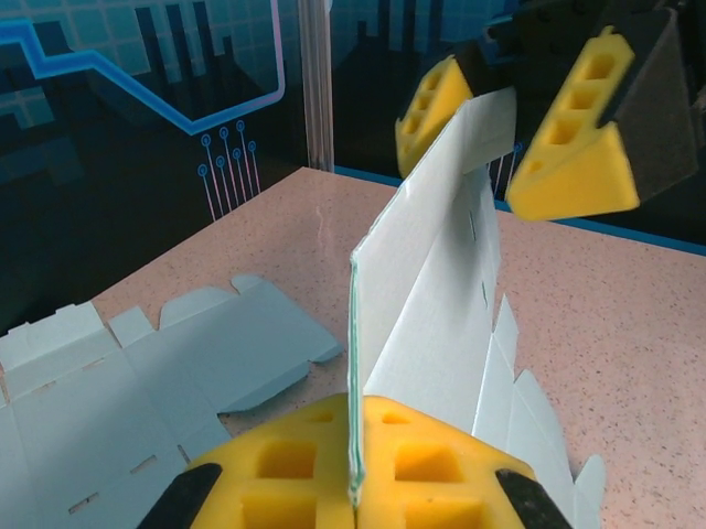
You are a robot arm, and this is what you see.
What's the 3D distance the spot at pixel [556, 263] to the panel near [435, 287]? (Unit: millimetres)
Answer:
482 mm
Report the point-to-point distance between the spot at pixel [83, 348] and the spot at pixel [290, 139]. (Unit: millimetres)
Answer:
496 mm
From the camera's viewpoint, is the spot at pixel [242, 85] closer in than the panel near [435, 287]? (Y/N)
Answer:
N
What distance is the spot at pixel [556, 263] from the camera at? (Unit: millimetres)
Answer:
569 mm
